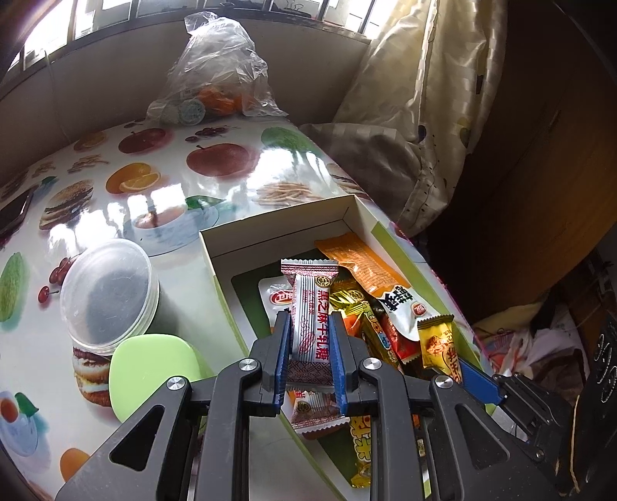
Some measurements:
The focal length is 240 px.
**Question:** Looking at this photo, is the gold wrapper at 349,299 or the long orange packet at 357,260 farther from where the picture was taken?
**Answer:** The long orange packet is the farther one.

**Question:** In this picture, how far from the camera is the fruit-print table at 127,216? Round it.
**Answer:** 19 cm from the camera.

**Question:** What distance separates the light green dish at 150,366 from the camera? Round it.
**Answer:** It's roughly 8 cm from the lens.

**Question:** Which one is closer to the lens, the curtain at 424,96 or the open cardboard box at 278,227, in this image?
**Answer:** The closer one is the open cardboard box.

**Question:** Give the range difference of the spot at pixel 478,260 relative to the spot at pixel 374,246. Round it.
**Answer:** The gap is 49 cm.

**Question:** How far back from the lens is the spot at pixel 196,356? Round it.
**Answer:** That's 9 cm.

